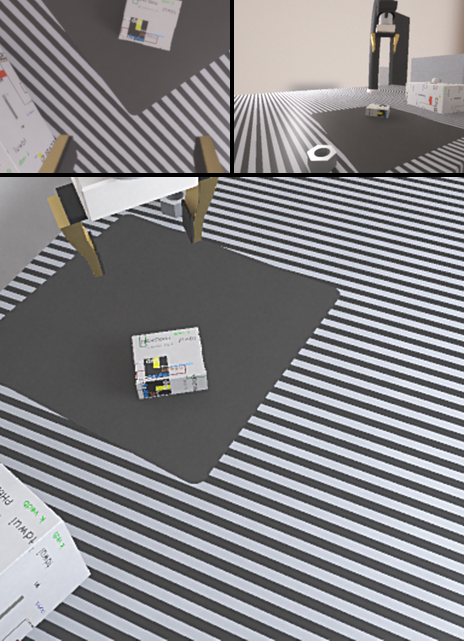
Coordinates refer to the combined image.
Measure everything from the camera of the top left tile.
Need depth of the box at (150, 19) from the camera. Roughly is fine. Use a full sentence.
The range from the camera to the box at (150, 19) is 30 centimeters.
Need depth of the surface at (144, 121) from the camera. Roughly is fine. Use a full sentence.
The range from the camera to the surface at (144, 121) is 36 centimeters.
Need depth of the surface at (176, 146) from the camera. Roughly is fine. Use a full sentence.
The range from the camera to the surface at (176, 146) is 37 centimeters.
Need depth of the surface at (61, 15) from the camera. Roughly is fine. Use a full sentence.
The range from the camera to the surface at (61, 15) is 33 centimeters.
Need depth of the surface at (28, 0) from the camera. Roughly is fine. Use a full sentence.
The range from the camera to the surface at (28, 0) is 33 centimeters.
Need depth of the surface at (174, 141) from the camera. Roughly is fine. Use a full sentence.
The range from the camera to the surface at (174, 141) is 36 centimeters.
